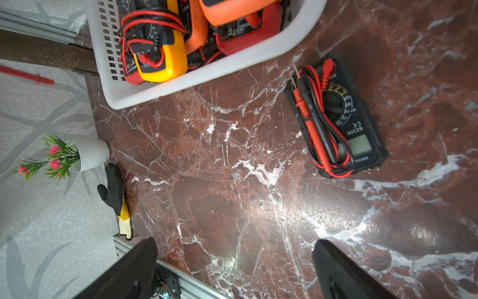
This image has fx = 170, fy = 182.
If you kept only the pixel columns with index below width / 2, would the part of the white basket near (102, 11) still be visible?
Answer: Yes.
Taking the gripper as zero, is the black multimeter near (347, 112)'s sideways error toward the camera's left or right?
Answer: Right.
